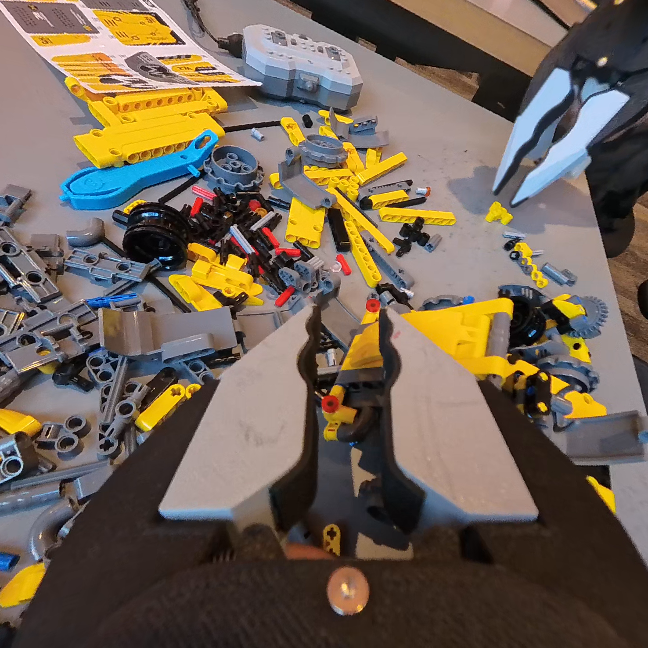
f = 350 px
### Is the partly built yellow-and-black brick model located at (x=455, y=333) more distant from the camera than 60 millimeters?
Yes

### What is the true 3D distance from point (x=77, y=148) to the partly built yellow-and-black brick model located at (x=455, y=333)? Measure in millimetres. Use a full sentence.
The distance of point (x=77, y=148) from the partly built yellow-and-black brick model located at (x=455, y=333) is about 258 millimeters.

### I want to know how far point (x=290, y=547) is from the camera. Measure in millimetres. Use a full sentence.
The camera sees point (x=290, y=547) at a depth of 142 millimeters.

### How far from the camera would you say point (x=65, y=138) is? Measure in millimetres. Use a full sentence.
The scene depth at point (x=65, y=138) is 246 millimeters.

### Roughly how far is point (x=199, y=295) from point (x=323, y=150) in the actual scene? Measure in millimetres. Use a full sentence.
Between point (x=199, y=295) and point (x=323, y=150), the distance is 158 millimeters.

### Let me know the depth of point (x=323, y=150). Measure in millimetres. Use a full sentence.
Relative to the camera, point (x=323, y=150) sits at a depth of 281 millimeters.

